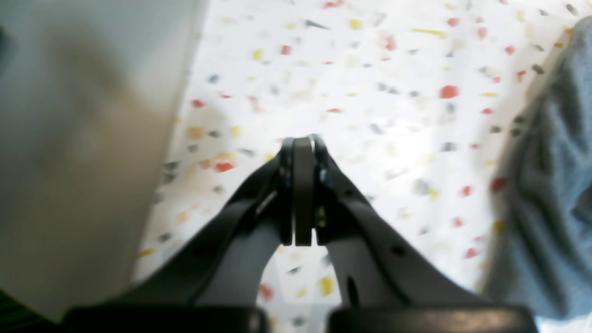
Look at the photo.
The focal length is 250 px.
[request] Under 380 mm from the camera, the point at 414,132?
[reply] Yes.
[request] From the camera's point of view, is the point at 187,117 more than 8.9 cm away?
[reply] Yes.
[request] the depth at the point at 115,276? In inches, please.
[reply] Around 8.1 in.
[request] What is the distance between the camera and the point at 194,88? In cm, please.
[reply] Around 22.0 cm.
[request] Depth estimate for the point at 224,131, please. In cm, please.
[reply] Around 21.2 cm.
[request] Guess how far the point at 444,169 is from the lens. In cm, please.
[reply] Around 19.3 cm.
